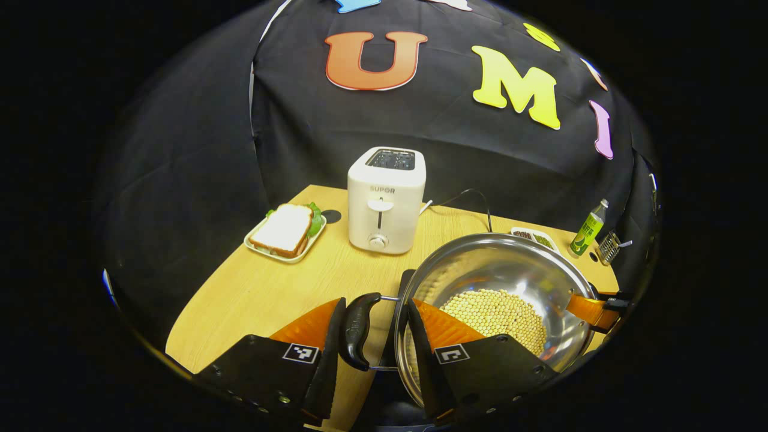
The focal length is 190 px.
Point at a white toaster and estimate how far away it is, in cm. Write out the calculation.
Location: (387, 173)
Opposite edges: (349, 195), (421, 204)
Apparent size = √((421 - 349)² + (204 - 195)²) = 73 px
Actual size ≈ 10.6 cm
Depth = focal length × actual size / apparent size = 190 × 10.6 / 73 = 27.6 cm
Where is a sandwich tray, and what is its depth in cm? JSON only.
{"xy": [262, 251], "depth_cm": 27.6}
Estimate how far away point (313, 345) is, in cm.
7.5
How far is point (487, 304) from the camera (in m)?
0.194
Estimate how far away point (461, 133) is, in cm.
46.9
